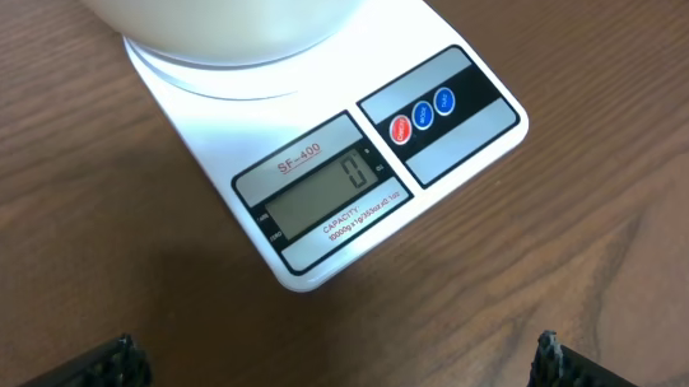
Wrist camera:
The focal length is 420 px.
Q: How far laterally do the gripper fingers have to travel to be aligned with the bowl located at (231, 28)?
A: 1.6 in to the left B: 1.6 in to the right
A: A
Q: What's the image-vertical offset of the scale located at (327, 182) from the gripper's line in the wrist camera?
A: 0.1 in up.
Q: please estimate depth for the bowl located at (231, 28)
A: 3.5 in B: 10.1 in C: 5.9 in
A: C
Q: Measured only along the gripper's pointing direction, how far away from the fingertips is the scale located at (327, 182)?
A: 2.1 in B: 4.4 in C: 1.0 in D: 9.2 in
A: B
